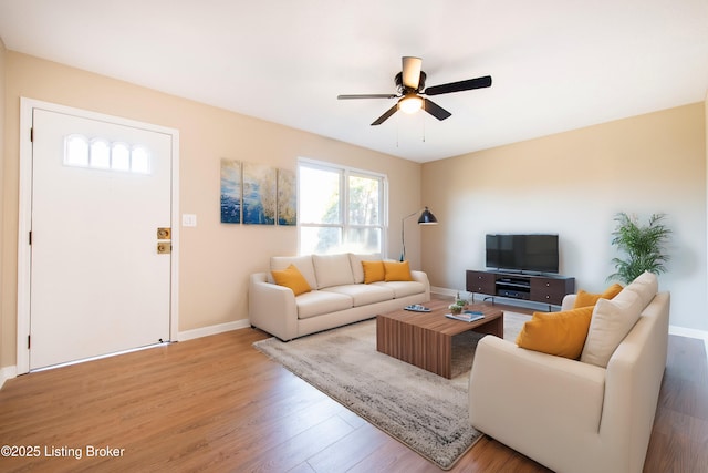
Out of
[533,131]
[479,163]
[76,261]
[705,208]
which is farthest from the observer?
[479,163]

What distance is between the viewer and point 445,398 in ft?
6.82

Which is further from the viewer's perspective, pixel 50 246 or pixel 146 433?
pixel 50 246

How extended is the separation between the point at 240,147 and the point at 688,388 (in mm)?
4736

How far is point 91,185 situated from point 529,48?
13.0 ft

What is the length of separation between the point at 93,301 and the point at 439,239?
5.19m

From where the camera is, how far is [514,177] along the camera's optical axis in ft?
16.1

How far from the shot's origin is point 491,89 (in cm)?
308

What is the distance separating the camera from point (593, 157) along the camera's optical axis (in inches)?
163

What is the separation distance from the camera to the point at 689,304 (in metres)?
3.49

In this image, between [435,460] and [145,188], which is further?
[145,188]

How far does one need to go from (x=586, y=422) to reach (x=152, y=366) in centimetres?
308

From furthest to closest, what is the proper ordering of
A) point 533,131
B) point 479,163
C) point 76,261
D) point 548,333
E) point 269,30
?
point 479,163, point 533,131, point 76,261, point 269,30, point 548,333

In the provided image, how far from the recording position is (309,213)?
4516 millimetres

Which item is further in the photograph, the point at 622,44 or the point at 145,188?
the point at 145,188

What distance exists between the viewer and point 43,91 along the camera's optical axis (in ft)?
8.41

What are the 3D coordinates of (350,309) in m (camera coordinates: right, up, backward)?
(-0.05, -0.89, -3.66)

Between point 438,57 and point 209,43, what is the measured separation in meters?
1.86

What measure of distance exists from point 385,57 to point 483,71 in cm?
96

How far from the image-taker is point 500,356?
1550mm

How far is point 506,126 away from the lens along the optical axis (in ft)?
13.6

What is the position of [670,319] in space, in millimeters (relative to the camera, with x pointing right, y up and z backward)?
(3803, -996, -3615)

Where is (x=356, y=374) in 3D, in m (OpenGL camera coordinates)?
(0.02, -1.11, -2.42)
